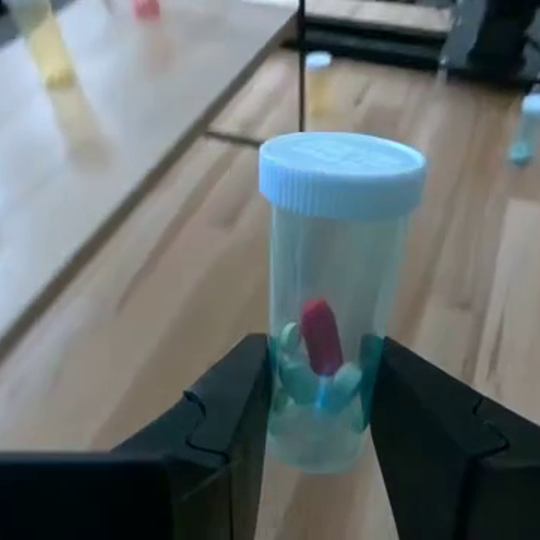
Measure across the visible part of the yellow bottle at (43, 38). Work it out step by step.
Real span ≈ 2.4 cm
Edge pixels: (27, 47), (59, 31)
Apparent span = sqrt((59 - 27)^2 + (47 - 31)^2) = 36 px
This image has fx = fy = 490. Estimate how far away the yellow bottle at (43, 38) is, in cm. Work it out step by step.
Depth = focal length * real span / apparent span = 490 * 2.4 / 36 = 32.7 cm
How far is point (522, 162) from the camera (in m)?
0.481
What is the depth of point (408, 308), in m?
0.380
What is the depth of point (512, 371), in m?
0.342
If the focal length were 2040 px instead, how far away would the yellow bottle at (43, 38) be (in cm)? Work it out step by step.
Depth = focal length * real span / apparent span = 2040 * 2.4 / 36 = 136.0 cm
